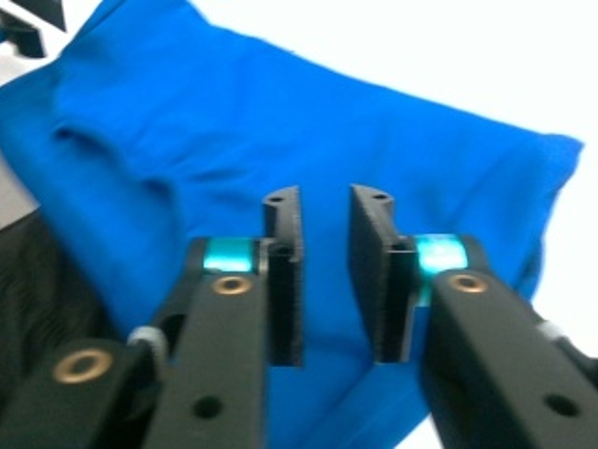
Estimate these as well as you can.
In this picture, how far from the camera is the cloth near (x=281, y=120)? Answer in a sentence. Seen from the camera, the cloth near (x=281, y=120) lies at a depth of 22.7 cm.
Need depth of the spot at (x=256, y=27) from the camera. Answer in a sentence. The depth of the spot at (x=256, y=27) is 29.6 cm.
The spot at (x=240, y=195) is how far from the camera? Answer in a sentence. The spot at (x=240, y=195) is at a depth of 20.4 cm.
What distance is the spot at (x=73, y=161) from the camera at? Answer in a sentence. In camera coordinates, the spot at (x=73, y=161) has a depth of 22.2 cm.
